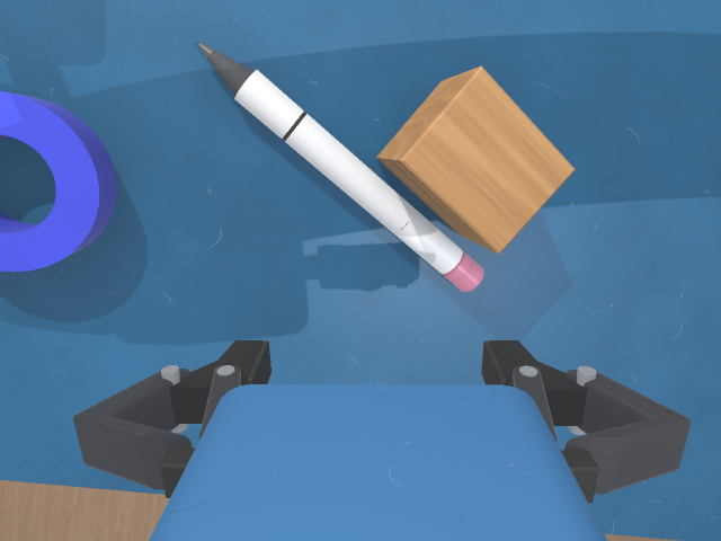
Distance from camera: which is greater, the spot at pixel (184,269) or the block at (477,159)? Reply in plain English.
The spot at pixel (184,269), I'd say.
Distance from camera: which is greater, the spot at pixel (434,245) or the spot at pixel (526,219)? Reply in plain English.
The spot at pixel (434,245), I'd say.
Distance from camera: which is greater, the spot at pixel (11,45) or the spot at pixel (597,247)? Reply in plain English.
The spot at pixel (597,247), I'd say.
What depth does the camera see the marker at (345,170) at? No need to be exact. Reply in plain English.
Depth: 181 millimeters.
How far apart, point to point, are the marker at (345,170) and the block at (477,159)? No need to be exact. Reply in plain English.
Straight line: 49 millimeters.
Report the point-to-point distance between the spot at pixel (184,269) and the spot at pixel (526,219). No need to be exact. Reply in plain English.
I'd say 132 millimeters.
